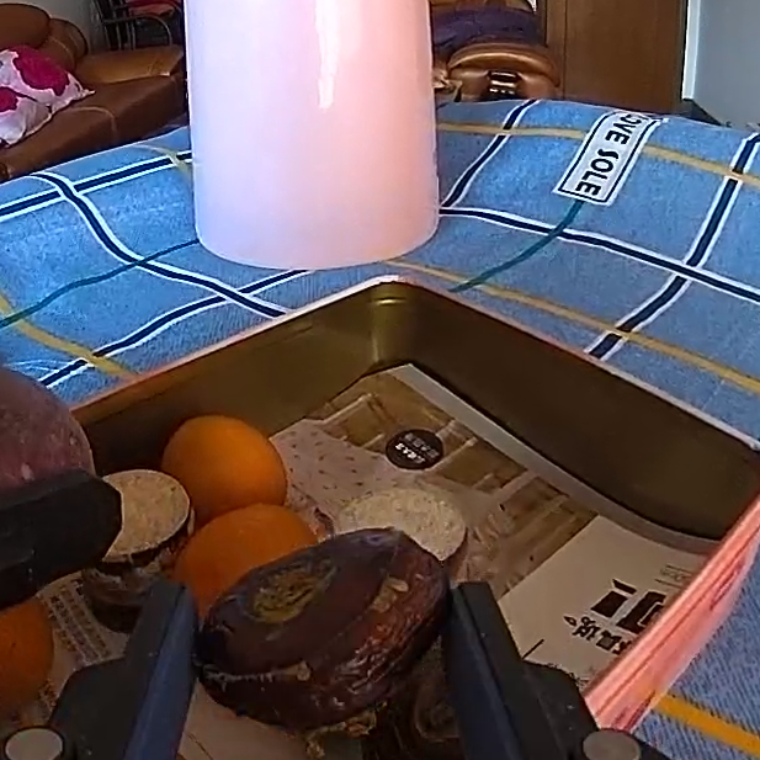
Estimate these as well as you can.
Figure out the length of the large round purple-brown fruit seen at column 322, row 628. Answer in centimetres. Number only. -> 4.1
Judging from the image, how far is the large round purple-brown fruit seen at column 322, row 628 from the orange seen at column 227, row 462 in centimetres? Number only. -> 9.8
the orange seen at column 227, row 462 or the large round purple-brown fruit seen at column 322, row 628 nearer to camera -> large round purple-brown fruit
